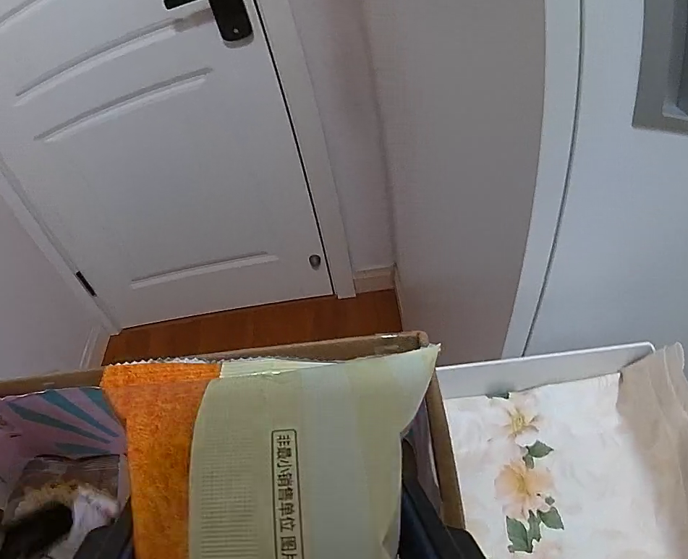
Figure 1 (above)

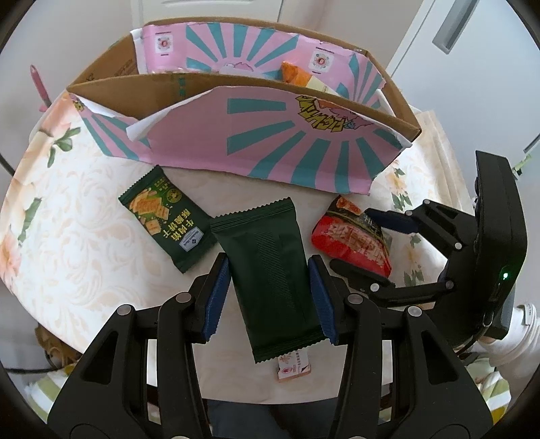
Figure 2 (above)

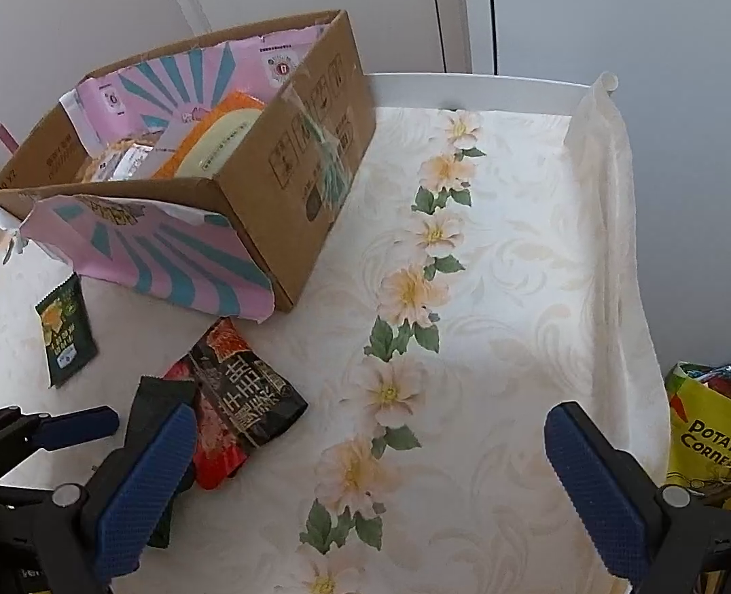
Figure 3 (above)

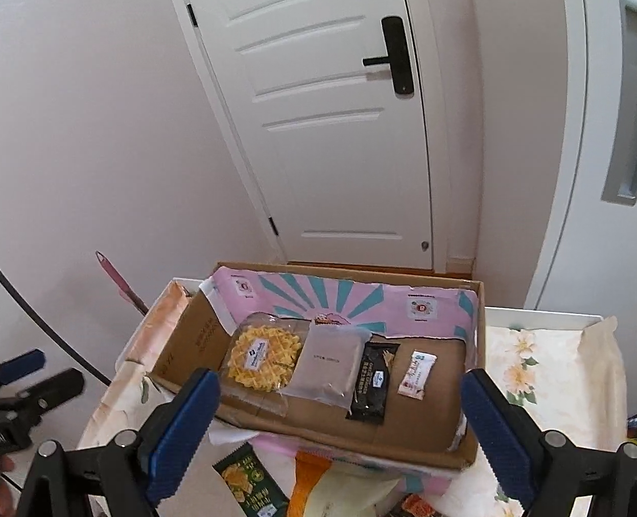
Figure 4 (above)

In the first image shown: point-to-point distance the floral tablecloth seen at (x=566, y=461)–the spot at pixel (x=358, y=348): 16.1 cm
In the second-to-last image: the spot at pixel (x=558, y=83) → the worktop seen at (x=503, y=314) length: 17.3 cm
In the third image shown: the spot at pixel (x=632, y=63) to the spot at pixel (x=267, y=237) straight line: 28.8 cm
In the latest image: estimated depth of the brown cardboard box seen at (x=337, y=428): 29.0 cm
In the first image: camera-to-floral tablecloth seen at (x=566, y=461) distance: 23.7 cm
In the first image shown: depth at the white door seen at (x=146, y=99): 88.1 cm
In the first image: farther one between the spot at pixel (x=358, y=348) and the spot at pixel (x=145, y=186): The spot at pixel (x=145, y=186)
